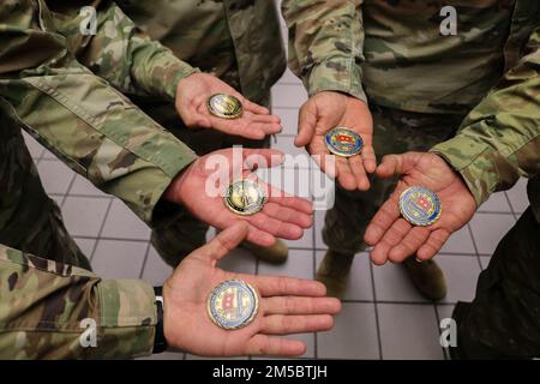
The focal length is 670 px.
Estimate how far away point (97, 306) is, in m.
0.621
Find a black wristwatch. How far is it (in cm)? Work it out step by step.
Pixel: (160, 322)
Edges: (159, 287), (160, 352)
Size in pixels = √((160 − 159)² + (352 − 287)²) = 65 px
Physical size ≈ 6.2 cm
Distance = focal length × physical size ÷ size in pixels = 670 × 6.2 ÷ 65 = 63.9 cm
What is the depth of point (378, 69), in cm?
87.2
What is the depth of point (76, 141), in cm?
71.3
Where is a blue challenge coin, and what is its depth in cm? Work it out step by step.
Pixel: (233, 304)
Edges: (209, 315), (256, 293)
Size in pixels = √((256 − 209)² + (315 − 293)²) = 52 px
Physical size ≈ 5.0 cm
Distance = focal length × physical size ÷ size in pixels = 670 × 5.0 ÷ 52 = 64.4 cm
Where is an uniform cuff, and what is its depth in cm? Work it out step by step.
Pixel: (126, 318)
Edges: (125, 357), (127, 280)
Size in pixels = √((127 − 125)² + (357 − 280)²) = 77 px
Physical size ≈ 7.2 cm
Distance = focal length × physical size ÷ size in pixels = 670 × 7.2 ÷ 77 = 62.6 cm
